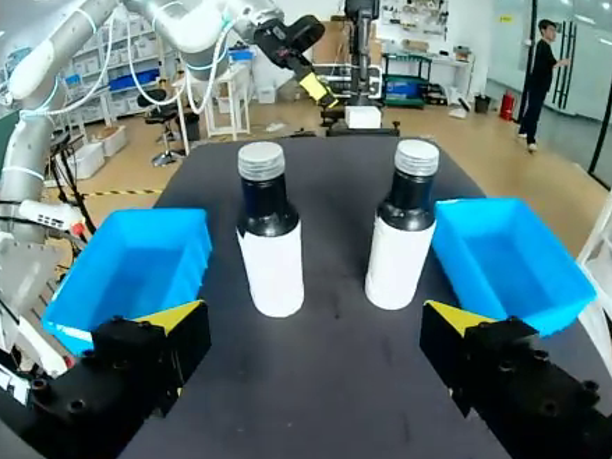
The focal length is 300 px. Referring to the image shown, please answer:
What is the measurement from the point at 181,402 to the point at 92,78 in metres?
5.273

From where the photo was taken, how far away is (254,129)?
9.904 ft

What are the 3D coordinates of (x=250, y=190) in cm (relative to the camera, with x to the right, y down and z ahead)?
(-4.7, -3.2, 24.6)

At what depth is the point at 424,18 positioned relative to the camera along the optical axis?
3.290 metres

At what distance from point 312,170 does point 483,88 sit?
16.125 ft

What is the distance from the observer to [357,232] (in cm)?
46.9

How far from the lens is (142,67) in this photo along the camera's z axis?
3.512 meters

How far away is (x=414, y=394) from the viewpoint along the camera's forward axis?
0.257 m

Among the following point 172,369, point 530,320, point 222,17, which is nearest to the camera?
point 172,369

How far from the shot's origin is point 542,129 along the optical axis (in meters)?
2.841

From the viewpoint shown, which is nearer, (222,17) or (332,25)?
(222,17)

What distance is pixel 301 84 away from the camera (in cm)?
41.3

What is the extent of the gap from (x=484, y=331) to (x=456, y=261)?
0.315 meters

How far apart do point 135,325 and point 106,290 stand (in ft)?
1.179

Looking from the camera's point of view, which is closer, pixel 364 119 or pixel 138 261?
pixel 138 261

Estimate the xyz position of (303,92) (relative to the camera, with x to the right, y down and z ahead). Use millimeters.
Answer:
(-61, -1883, 3779)

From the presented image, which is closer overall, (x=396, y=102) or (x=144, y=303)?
(x=144, y=303)

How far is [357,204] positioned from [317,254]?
14.8cm

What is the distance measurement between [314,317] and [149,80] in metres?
4.563

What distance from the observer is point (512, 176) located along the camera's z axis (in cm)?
211.2

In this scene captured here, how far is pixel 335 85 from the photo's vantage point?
3.259 meters

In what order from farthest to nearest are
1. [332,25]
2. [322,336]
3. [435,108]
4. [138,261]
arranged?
[435,108], [332,25], [138,261], [322,336]

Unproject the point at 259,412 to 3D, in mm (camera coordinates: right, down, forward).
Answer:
(-48, 181, 249)
